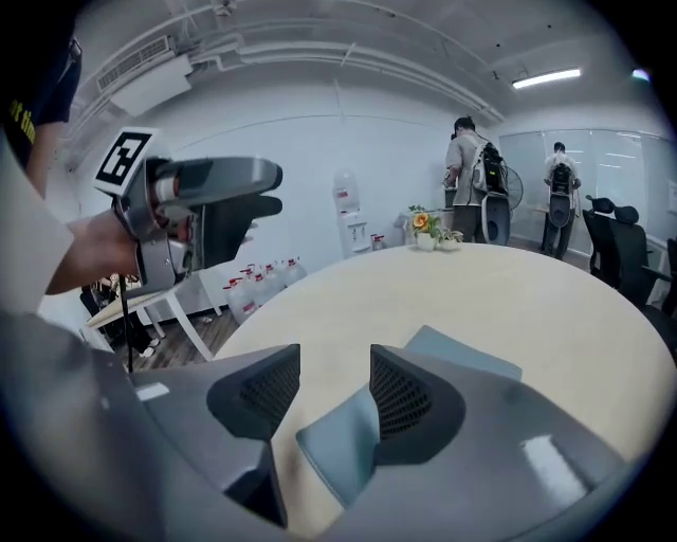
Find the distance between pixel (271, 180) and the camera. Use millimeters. Depth: 109 mm.
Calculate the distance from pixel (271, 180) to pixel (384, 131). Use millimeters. Around 2506 mm.
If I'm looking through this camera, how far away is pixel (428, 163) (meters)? Depth: 2.022 m.
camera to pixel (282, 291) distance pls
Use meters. Its depth is about 0.450 m.
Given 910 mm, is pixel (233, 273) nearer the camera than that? no
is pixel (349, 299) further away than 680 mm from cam no
